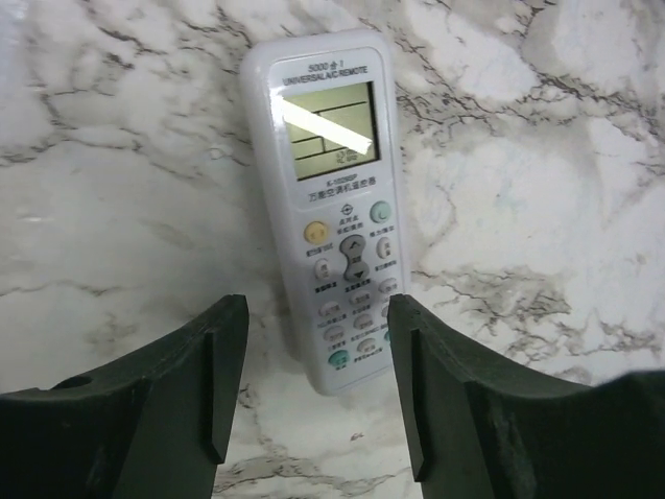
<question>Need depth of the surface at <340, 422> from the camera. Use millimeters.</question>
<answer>about 202 mm</answer>
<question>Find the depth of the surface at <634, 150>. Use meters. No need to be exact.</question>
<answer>about 0.23 m</answer>
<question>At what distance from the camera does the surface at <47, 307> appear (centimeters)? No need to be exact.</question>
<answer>about 13 cm</answer>
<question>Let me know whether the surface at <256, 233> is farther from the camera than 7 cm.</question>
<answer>yes</answer>
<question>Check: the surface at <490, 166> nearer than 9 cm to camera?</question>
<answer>no</answer>
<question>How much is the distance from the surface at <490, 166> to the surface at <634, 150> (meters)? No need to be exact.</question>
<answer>about 0.11 m</answer>
